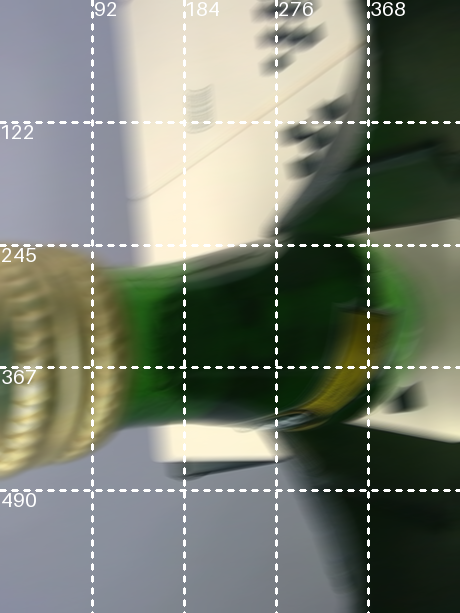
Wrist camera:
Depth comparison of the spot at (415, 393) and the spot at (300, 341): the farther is the spot at (415, 393).
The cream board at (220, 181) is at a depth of 28.2 cm.
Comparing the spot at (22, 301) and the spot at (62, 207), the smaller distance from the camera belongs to the spot at (22, 301).
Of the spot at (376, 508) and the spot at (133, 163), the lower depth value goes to the spot at (376, 508).
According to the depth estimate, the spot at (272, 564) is 51.8 cm from the camera.
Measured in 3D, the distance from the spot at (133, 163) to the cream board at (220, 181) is 26.2 cm.
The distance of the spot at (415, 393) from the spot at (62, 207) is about 38.6 cm.
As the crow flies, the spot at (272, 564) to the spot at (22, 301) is 58.6 cm.
